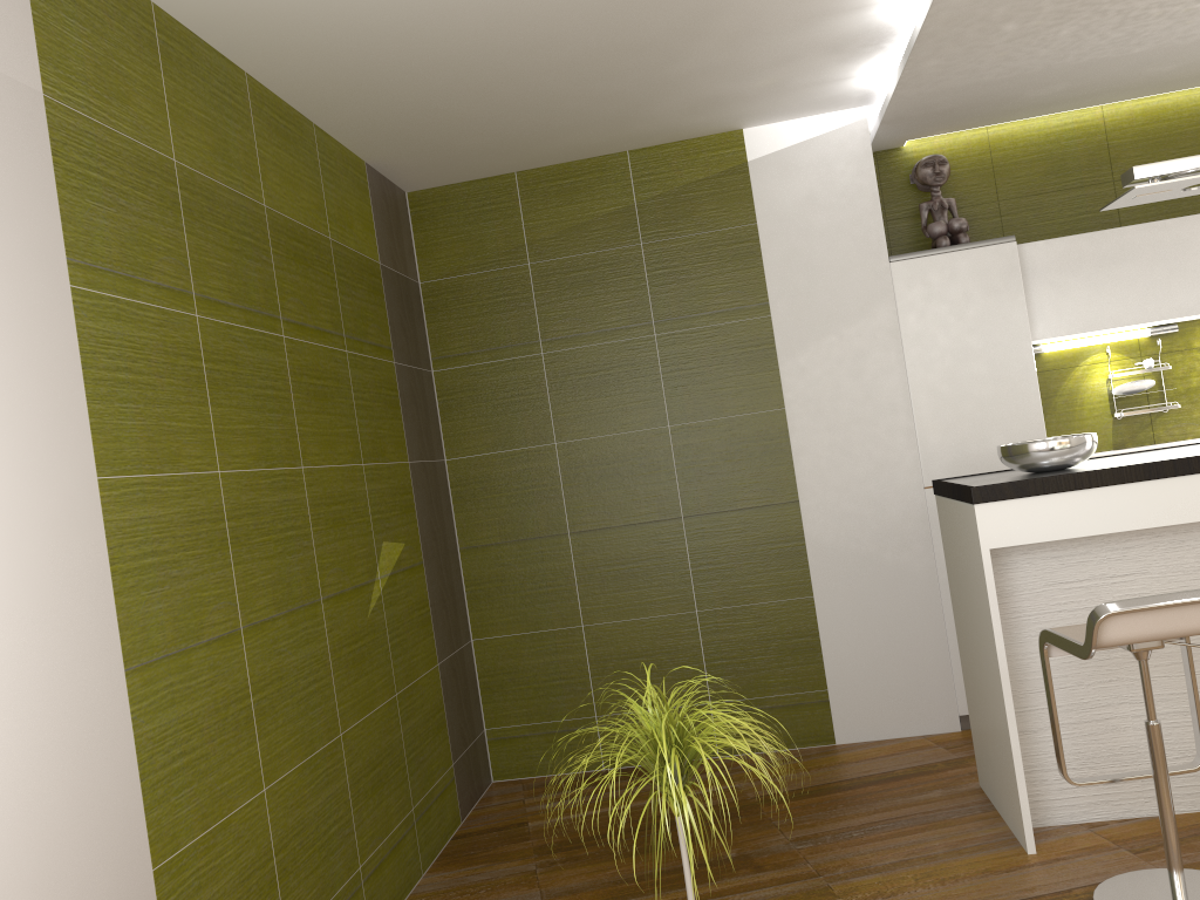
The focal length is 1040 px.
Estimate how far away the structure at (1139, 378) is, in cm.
478.1
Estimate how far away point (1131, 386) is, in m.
4.729
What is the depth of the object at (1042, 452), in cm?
347.9
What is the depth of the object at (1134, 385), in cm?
475.5
